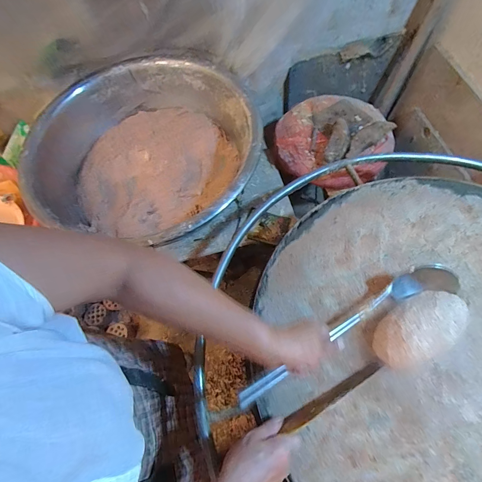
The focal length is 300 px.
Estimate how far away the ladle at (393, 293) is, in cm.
44.9
